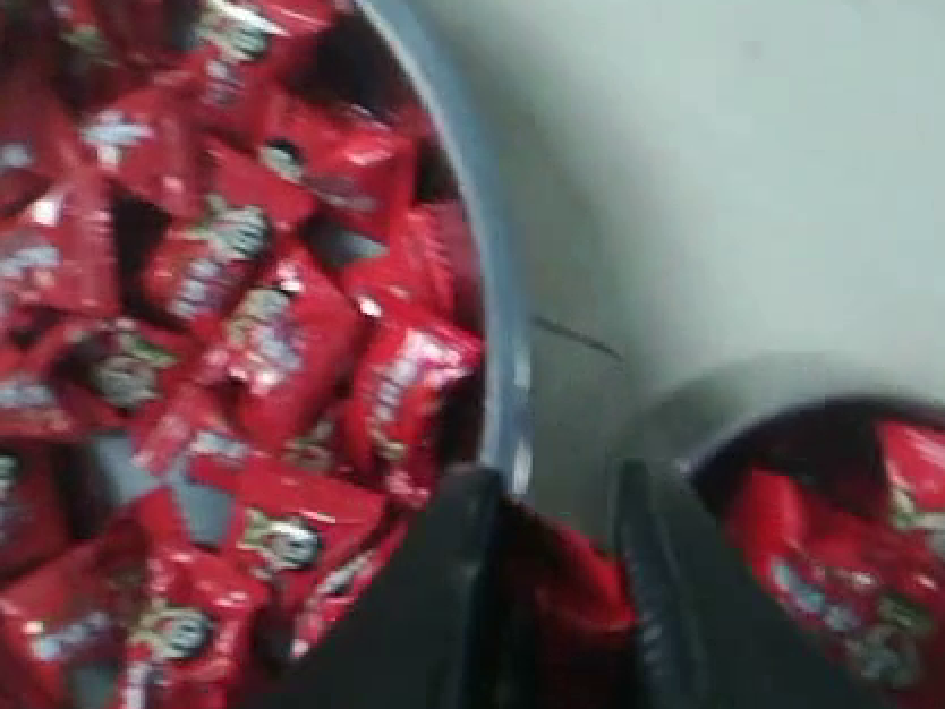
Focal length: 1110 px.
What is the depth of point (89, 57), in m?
0.227
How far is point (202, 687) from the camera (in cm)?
21.0
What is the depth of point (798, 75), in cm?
24.3
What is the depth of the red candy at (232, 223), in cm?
21.9
